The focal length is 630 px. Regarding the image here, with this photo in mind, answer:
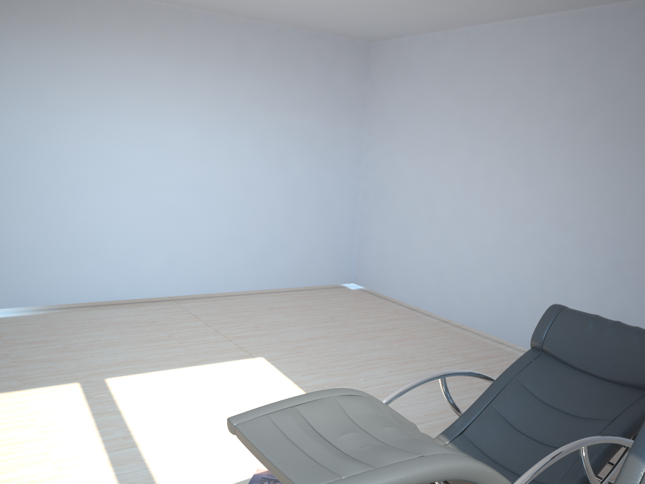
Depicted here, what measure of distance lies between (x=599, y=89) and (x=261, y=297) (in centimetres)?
394

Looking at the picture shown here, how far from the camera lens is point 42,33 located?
5.49 meters

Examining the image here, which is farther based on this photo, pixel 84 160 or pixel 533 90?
pixel 84 160

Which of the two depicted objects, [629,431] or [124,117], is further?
[124,117]

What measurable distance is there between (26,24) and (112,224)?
1.90m

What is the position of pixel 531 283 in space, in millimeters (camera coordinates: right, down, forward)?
(1841, 366, 5546)

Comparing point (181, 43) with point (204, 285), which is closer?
point (181, 43)

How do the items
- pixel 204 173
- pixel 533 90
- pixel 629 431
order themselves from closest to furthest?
1. pixel 629 431
2. pixel 533 90
3. pixel 204 173

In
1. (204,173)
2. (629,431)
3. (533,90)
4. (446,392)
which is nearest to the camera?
(629,431)

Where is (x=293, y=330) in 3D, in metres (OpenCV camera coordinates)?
(-0.27, 0.81, 5.80)

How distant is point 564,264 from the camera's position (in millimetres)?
5258

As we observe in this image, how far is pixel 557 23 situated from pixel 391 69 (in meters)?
2.19

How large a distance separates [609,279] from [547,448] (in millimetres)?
2601

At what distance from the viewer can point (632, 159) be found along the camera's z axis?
474cm

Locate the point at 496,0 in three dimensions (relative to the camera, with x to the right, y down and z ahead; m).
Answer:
(1.39, -1.93, 5.00)

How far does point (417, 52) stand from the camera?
6715mm

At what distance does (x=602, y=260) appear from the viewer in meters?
4.96

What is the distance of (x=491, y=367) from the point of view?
5.15 meters

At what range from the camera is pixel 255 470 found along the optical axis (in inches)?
129

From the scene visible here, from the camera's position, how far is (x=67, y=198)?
5.83 metres

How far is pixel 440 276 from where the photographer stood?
6506 mm

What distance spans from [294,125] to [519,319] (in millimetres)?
3173

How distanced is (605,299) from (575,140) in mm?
1301
